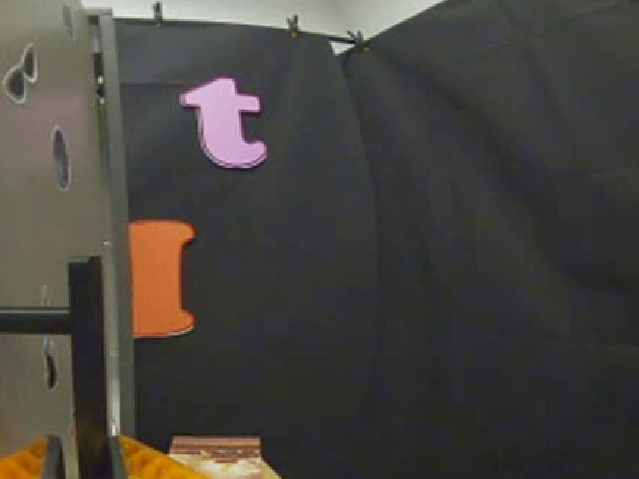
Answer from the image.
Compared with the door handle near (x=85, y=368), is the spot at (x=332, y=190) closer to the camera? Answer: no
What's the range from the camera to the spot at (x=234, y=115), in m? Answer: 0.93 metres
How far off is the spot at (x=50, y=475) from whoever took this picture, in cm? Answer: 9 centimetres
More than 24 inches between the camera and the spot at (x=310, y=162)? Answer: yes
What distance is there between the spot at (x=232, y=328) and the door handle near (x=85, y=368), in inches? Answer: 32 inches
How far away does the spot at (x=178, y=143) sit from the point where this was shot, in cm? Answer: 85 centimetres
